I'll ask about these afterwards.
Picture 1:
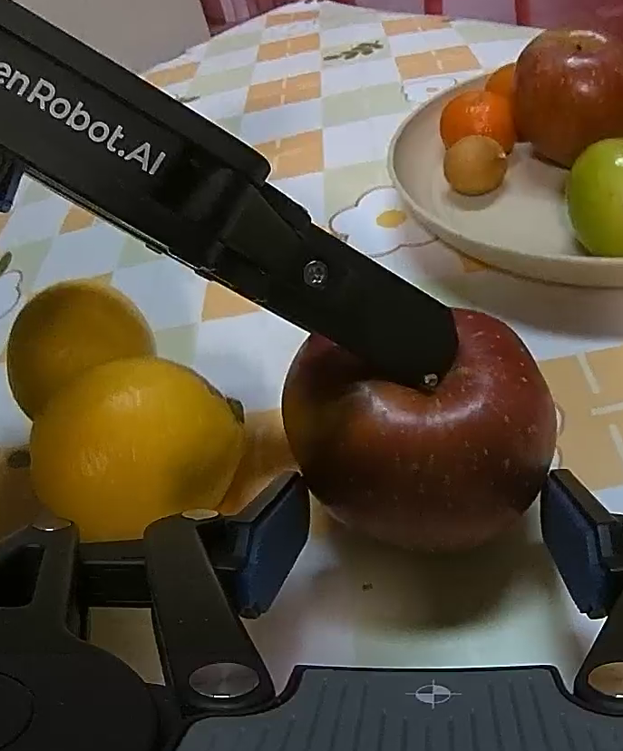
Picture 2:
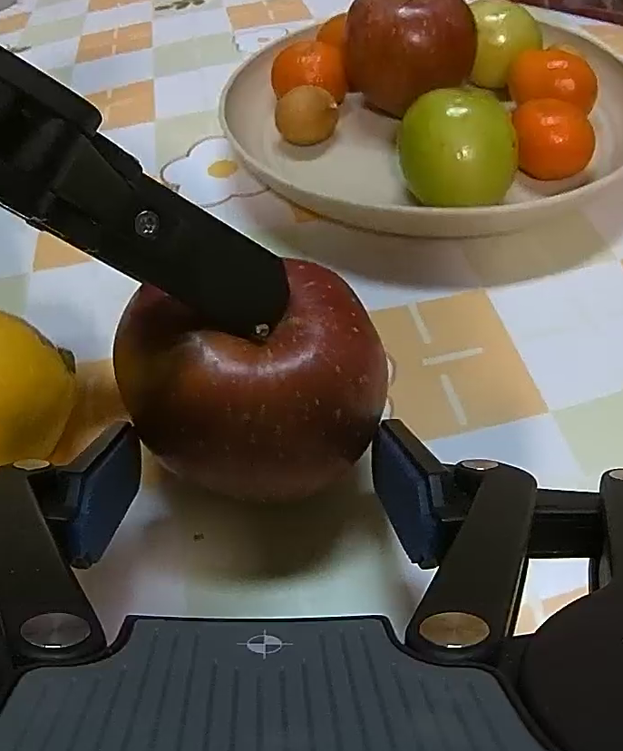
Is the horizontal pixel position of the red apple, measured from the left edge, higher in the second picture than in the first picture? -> no
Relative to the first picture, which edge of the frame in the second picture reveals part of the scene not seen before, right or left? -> right
